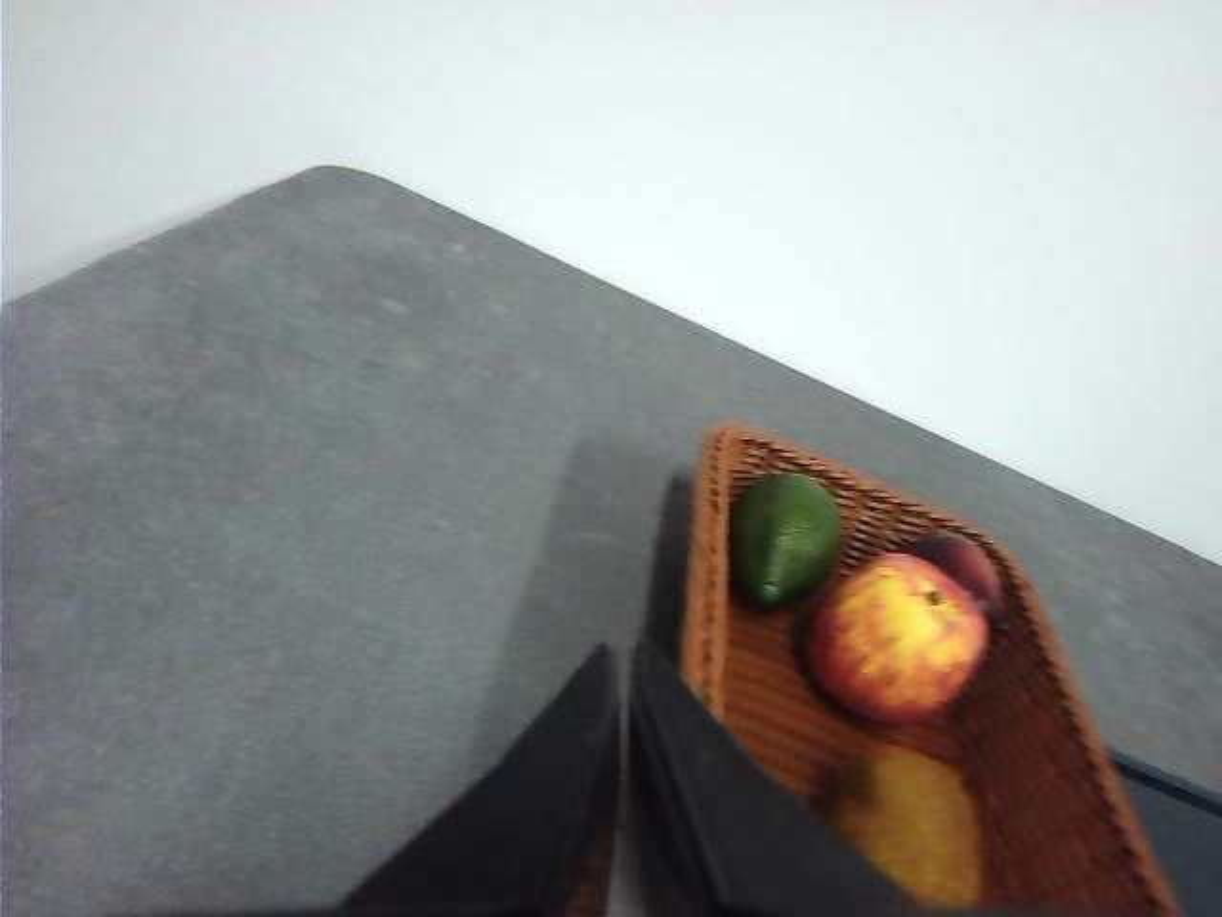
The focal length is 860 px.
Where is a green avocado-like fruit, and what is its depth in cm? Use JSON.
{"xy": [785, 537], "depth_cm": 41.3}
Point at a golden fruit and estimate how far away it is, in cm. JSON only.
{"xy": [907, 818], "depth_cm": 30.0}
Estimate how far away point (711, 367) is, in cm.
69.6
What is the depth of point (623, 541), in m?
0.454
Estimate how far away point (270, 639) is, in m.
0.316
